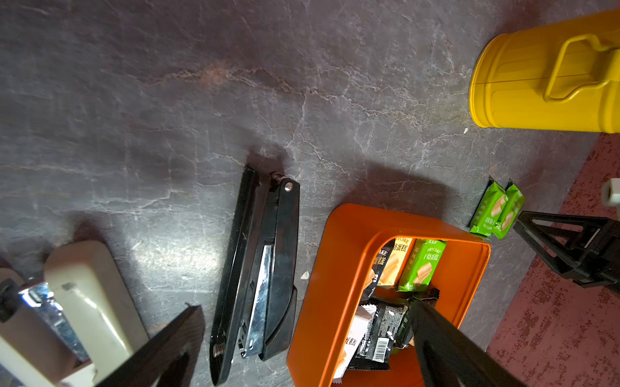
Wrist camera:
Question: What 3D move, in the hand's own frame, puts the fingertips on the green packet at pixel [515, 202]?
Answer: 12.7in to the right / 3.0in down / 9.1in forward

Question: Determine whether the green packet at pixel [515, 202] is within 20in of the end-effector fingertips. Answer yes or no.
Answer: yes

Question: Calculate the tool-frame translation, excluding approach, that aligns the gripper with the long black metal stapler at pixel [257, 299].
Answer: 1.5in to the left / 2.0in down

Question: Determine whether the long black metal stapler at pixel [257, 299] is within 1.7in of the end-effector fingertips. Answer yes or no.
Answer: no

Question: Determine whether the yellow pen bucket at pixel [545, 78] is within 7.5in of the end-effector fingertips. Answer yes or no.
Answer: no

